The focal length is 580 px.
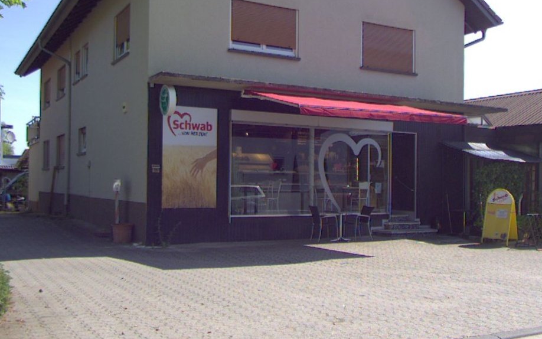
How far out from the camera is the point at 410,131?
16968mm

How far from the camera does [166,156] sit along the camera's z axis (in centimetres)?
1318

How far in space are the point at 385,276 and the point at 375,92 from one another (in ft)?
21.9

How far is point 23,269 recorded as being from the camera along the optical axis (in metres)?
9.24

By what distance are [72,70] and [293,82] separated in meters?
10.0

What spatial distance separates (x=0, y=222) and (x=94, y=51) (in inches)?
218

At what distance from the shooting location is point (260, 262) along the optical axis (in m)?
10.5

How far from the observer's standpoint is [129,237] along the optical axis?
44.5 feet

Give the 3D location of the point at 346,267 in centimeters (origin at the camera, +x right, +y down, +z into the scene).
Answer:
(133, 167, 1027)

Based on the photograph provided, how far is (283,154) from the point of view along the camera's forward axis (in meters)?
21.0

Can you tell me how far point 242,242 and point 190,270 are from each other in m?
3.70

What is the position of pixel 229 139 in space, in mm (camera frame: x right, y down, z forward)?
(-1220, -835, 16878)

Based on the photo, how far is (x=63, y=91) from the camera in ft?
69.7

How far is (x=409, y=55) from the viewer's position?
1702 centimetres

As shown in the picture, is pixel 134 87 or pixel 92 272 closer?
pixel 92 272

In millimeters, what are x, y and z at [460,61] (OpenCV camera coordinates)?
(5748, -3160, 17969)

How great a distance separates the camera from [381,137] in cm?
1757

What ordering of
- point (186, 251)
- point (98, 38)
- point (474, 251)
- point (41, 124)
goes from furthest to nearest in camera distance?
point (41, 124) > point (98, 38) > point (474, 251) > point (186, 251)

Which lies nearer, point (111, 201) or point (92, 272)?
point (92, 272)

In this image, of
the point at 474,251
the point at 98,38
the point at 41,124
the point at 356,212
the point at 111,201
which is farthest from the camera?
the point at 41,124

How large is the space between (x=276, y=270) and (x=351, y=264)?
164 cm

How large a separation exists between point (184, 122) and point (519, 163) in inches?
389

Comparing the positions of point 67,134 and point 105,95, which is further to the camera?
point 67,134
